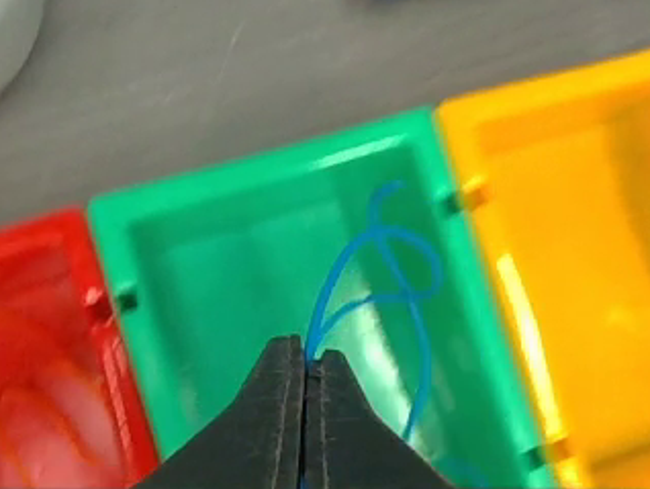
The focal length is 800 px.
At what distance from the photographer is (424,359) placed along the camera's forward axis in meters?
0.328

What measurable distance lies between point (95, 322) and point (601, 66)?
0.197m

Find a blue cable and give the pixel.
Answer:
(383, 281)

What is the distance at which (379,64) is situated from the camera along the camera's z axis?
36.0 cm

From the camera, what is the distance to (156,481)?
84mm

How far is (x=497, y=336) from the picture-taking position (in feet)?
0.874

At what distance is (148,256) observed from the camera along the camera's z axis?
0.303m

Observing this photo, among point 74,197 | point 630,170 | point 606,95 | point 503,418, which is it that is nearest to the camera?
point 503,418

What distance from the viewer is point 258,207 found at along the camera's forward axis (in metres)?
0.309

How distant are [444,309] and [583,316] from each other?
3.68 inches

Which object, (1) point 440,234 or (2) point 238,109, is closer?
(1) point 440,234

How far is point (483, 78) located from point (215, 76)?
120mm

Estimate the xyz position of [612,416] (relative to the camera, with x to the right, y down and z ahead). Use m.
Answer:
(0.126, 0.075, 0.347)

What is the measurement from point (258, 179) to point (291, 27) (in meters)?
0.118

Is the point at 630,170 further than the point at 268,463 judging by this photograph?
Yes

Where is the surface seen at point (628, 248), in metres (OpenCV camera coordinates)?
(0.136, 0.002, 0.358)

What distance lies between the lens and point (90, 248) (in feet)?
0.840

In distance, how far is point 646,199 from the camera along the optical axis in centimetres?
35.7
